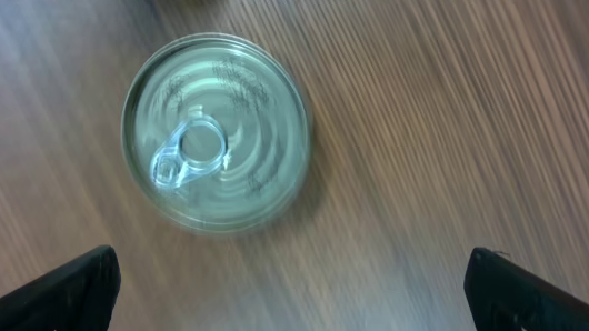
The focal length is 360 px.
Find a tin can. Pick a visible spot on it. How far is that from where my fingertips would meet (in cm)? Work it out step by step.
Where the fingertips would meet: at (291, 264), depth ≈ 9.5 cm
Tin can: at (215, 127), depth ≈ 14.1 cm
Forward = object depth − fingertip depth = 14.1 − 9.5 = 4.6 cm
Right of the fingertips ≈ -3.0 cm
Down from the fingertips ≈ -3.7 cm
Distance = √(forward² + right² + down²) = √(4.6² + (-3.0)² + (-3.7)²) = 6.6 cm
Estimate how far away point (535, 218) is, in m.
0.161
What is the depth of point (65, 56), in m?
0.181
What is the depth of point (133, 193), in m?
0.186
